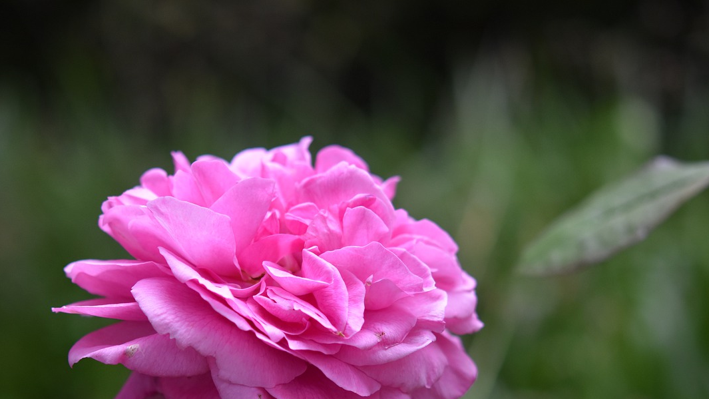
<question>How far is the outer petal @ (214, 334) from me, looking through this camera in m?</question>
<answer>0.196 metres</answer>
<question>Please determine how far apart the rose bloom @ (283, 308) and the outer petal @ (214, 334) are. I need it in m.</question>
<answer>0.014 metres</answer>
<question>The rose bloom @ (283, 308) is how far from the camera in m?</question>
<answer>0.203 metres</answer>
